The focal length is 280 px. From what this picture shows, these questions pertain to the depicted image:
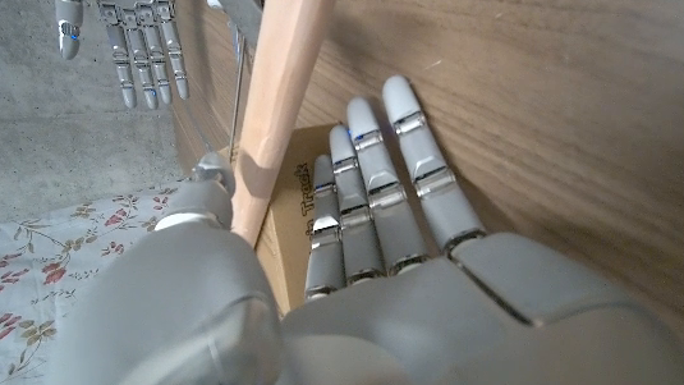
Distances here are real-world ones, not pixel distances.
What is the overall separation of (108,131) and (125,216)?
0.756ft

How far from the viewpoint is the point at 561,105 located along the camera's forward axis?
4.30 inches

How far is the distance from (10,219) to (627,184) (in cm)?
118.5

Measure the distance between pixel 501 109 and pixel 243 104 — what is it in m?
0.312

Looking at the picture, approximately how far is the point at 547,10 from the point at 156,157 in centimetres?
101.9

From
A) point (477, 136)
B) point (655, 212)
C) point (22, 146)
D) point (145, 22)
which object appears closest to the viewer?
point (655, 212)

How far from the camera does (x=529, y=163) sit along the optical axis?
4.71 inches

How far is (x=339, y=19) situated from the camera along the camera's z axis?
0.195 metres

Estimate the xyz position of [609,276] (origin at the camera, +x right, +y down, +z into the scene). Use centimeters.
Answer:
(9.5, 2.8, 10.5)

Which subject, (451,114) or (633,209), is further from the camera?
(451,114)

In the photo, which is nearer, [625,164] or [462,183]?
[625,164]

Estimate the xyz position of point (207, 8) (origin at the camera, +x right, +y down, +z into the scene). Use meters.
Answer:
(-0.191, -0.238, 0.407)

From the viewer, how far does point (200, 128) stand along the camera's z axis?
1.910ft

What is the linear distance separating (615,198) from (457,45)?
83 millimetres

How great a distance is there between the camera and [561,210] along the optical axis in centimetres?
11.3

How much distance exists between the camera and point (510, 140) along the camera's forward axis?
124 millimetres

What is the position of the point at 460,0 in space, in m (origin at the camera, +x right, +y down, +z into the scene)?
(0.051, -0.077, 0.131)

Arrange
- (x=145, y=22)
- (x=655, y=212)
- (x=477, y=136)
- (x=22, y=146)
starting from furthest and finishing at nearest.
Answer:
(x=22, y=146)
(x=145, y=22)
(x=477, y=136)
(x=655, y=212)

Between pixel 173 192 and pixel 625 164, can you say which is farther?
pixel 173 192

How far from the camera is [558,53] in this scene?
0.108 metres

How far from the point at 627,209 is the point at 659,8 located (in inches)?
2.15

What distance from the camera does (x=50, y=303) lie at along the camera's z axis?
523 millimetres

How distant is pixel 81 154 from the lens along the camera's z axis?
758 mm
